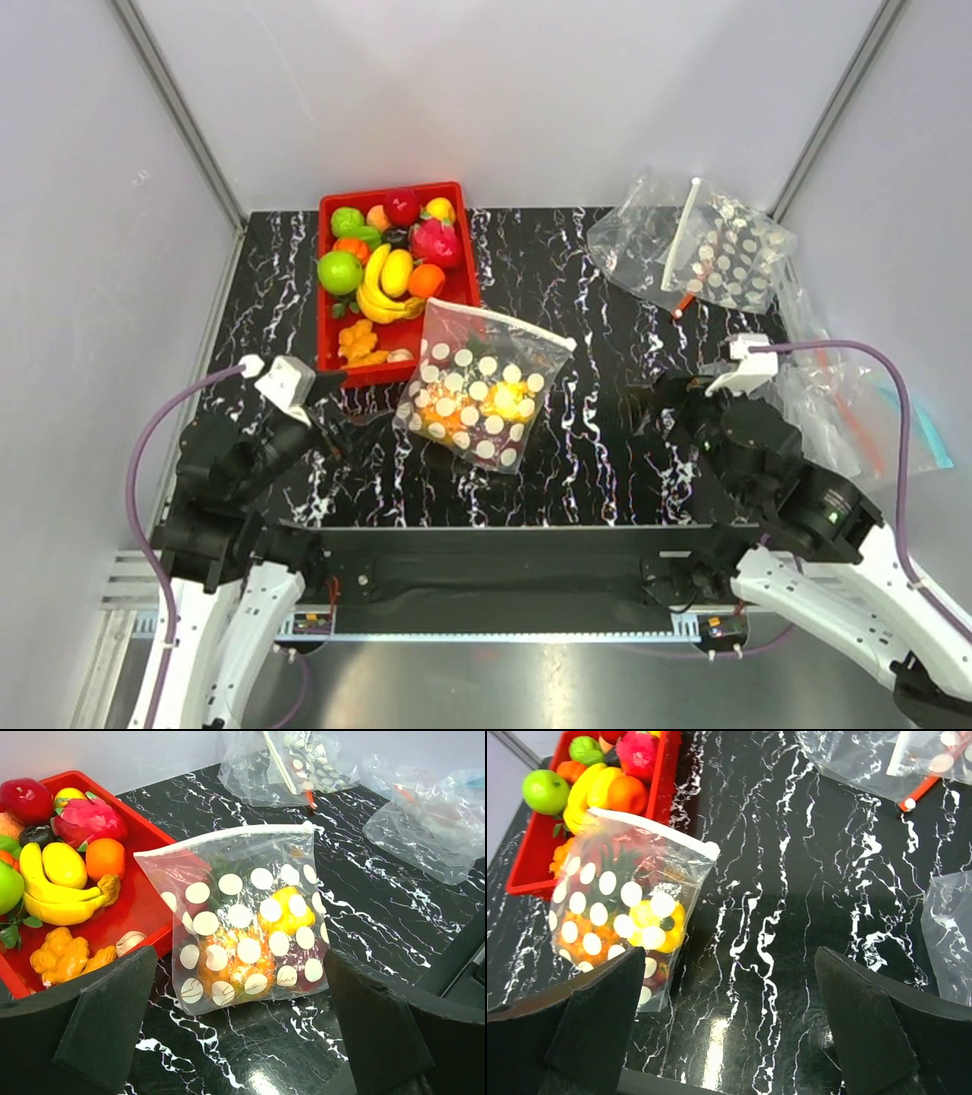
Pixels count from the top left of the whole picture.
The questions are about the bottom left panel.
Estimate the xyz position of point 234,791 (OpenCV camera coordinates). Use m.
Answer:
(-0.023, -0.288, 0.686)

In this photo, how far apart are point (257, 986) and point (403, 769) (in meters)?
0.745

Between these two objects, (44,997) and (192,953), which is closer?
(44,997)

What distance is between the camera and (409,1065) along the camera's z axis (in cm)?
7.5

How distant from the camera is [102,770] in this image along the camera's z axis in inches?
24.81

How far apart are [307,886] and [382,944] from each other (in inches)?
7.67

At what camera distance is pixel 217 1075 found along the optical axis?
354 mm

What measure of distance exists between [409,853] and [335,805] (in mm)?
213

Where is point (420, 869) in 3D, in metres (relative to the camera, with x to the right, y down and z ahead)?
(0.374, -0.098, 0.617)

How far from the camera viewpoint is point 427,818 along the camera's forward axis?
67.9 centimetres

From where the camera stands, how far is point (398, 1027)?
8.1cm

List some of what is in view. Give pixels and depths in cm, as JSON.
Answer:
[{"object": "red tray", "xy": [140, 902], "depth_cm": 49.5}, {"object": "pineapple", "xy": [227, 959], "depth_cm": 33.2}, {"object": "zipper", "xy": [229, 831], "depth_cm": 41.2}, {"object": "yellow pepper", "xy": [292, 909], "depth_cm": 37.7}]

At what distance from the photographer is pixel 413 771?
0.747m

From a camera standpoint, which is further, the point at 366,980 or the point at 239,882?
the point at 239,882

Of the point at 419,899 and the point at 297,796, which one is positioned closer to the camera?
the point at 419,899

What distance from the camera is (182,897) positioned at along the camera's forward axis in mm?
355

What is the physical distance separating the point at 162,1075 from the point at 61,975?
0.185m

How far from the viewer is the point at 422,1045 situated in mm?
71
